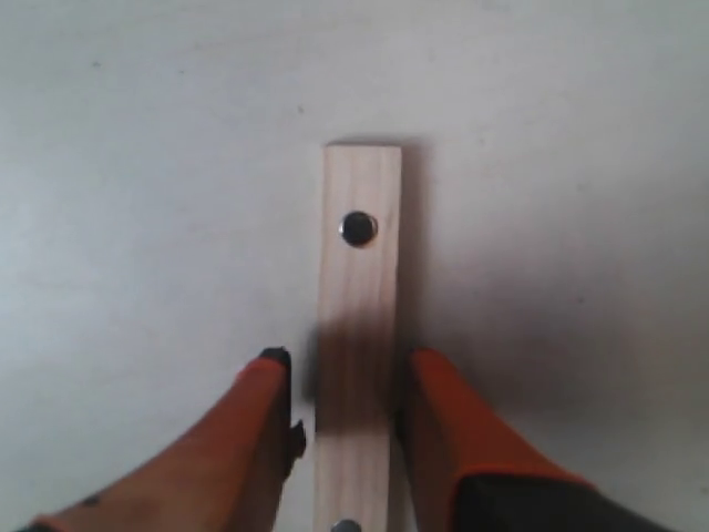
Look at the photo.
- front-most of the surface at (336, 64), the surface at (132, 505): The surface at (132, 505)
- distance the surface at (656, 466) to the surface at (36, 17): 17.3 centimetres
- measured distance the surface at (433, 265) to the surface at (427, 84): 3.9 centimetres
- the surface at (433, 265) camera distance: 12.4 centimetres
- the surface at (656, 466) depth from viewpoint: 13.0 centimetres
